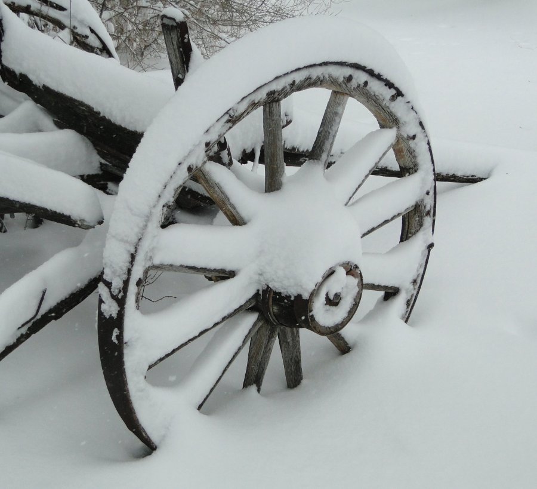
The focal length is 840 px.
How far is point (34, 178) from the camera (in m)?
2.058
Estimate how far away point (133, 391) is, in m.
1.888
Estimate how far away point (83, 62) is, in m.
2.311
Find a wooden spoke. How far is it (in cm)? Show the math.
Position in the image: (193, 317)
Endpoints: (139, 343), (253, 283)
Span in pixels = √((253 − 139)² + (343 − 283)²) = 129 px
Real span ≈ 30.4 cm
Depth = focal length × real span / span in pixels = 840 × 30.4 / 129 = 198.0 cm
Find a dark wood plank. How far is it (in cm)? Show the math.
Position in the image: (380, 169)
Endpoints: (242, 154), (484, 180)
Span in pixels = √((484 − 242)² + (180 − 154)²) = 243 px
Real span ≈ 84.2 cm
Depth = focal length × real span / span in pixels = 840 × 84.2 / 243 = 291.1 cm
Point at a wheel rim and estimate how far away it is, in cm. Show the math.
Position in the image: (245, 286)
Endpoints: (114, 397), (412, 110)
Span in pixels = √((412 − 114)² + (397 − 110)²) = 414 px
Real span ≈ 100.5 cm
Depth = focal length × real span / span in pixels = 840 × 100.5 / 414 = 203.9 cm
